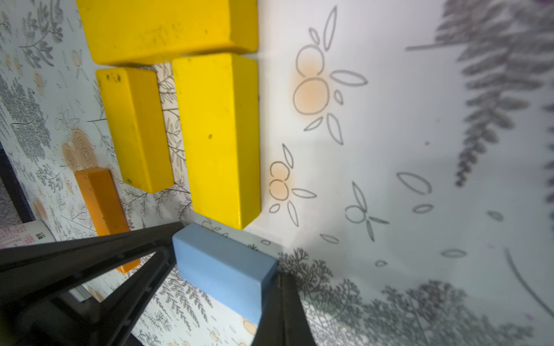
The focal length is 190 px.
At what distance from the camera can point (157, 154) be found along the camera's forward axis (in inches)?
4.20

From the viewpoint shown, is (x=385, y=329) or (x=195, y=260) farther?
(x=195, y=260)

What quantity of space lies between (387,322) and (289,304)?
40mm

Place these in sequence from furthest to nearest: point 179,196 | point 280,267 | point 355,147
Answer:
point 179,196 > point 280,267 > point 355,147

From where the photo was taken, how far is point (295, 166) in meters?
0.08

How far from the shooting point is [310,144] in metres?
0.07

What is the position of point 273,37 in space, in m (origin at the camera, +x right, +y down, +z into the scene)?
(-0.002, -0.044, 0.067)

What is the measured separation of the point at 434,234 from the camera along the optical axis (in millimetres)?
61

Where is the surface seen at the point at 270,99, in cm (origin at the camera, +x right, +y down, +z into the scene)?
(-0.3, -2.7, 7.4)

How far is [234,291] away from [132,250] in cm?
6.1

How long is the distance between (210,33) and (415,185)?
0.08m

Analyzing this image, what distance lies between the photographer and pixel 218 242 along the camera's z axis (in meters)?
0.10

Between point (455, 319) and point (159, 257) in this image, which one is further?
point (159, 257)

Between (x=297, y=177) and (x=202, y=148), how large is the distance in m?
0.04

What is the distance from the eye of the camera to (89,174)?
0.487 ft

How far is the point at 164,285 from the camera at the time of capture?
17.1 centimetres

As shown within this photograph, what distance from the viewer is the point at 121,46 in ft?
0.28

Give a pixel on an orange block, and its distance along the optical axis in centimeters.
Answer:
(101,203), 15.4 centimeters
